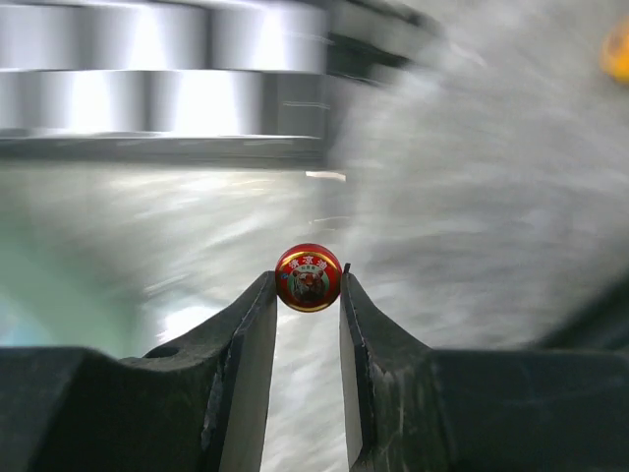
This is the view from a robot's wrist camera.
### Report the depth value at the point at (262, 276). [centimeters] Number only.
14

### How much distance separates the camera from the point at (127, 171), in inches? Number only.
9

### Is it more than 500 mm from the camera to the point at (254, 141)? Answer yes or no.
no

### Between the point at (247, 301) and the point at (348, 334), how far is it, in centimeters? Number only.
4

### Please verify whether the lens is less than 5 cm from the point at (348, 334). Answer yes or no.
no

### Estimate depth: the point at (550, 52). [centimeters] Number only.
21

